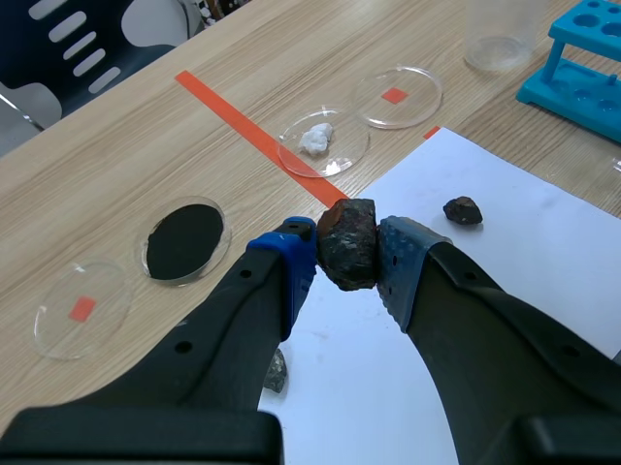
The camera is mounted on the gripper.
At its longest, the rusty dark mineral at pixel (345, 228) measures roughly 35 millimetres.
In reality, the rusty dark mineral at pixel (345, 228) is 22 millimetres wide.
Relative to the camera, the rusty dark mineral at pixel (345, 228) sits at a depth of 143 millimetres.
